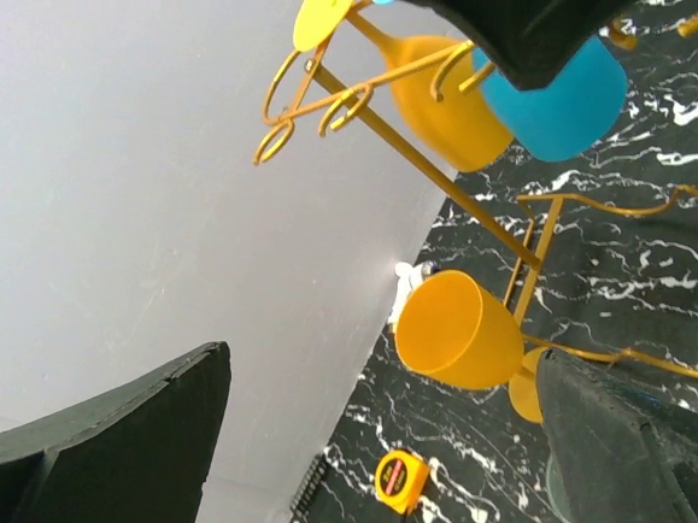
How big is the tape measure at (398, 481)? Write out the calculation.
Physical size ≈ 5.7 cm
Edges: (387, 503), (412, 454)
Size in pixels = √((412 - 387)² + (503 - 454)²) = 55 px
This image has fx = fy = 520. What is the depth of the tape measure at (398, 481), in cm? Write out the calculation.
Distance = focal length × physical size / size in pixels = 520 × 5.7 / 55 = 53.9 cm
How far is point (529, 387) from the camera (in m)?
0.502
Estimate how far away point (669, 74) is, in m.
0.544
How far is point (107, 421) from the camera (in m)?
0.089
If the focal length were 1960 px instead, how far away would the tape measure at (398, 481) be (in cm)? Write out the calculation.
Distance = focal length × physical size / size in pixels = 1960 × 5.7 / 55 = 203.1 cm
